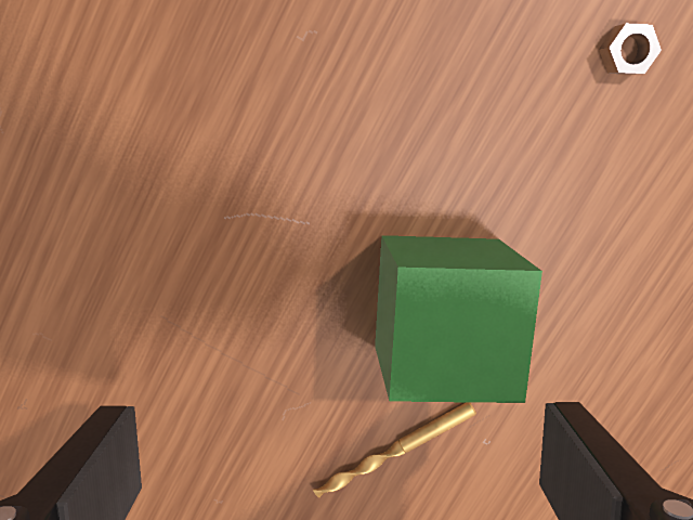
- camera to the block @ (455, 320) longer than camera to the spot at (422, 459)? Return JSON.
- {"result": false}
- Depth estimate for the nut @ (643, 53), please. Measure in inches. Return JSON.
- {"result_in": 6.8}
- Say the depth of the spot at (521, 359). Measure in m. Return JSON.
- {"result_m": 0.158}
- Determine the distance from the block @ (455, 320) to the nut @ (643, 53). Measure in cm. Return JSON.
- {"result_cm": 9.4}
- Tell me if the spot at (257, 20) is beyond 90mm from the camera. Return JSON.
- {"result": true}
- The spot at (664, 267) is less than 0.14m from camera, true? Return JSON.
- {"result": false}
